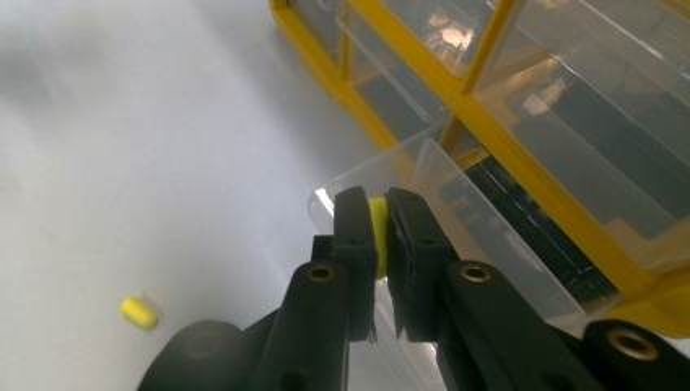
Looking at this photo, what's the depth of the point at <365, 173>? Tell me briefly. Its depth is about 0.19 meters.
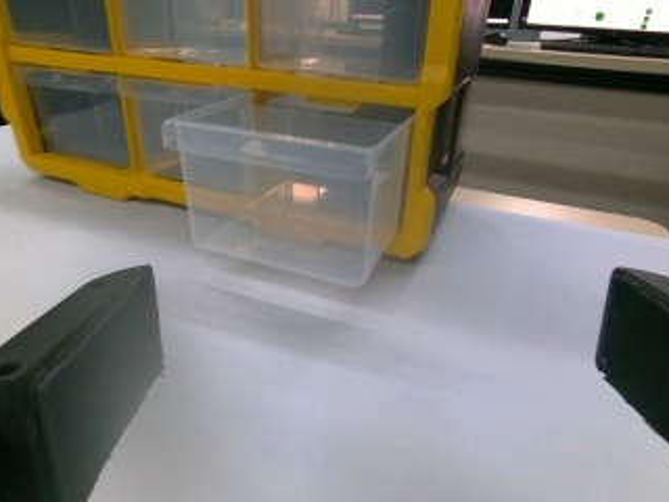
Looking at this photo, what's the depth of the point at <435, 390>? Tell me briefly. Its depth is about 0.22 meters.
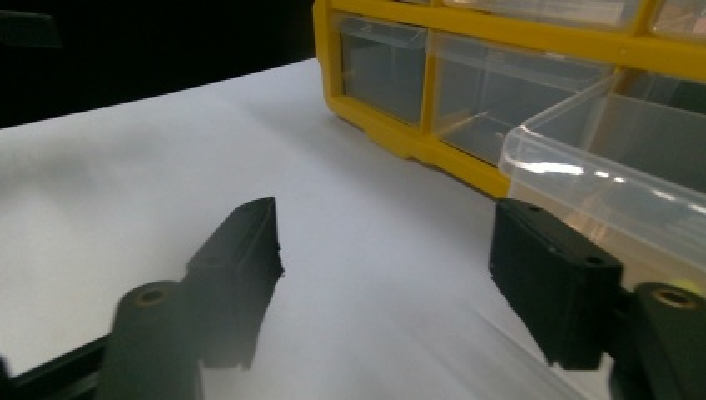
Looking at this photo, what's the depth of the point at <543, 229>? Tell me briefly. Its depth is about 0.08 meters.
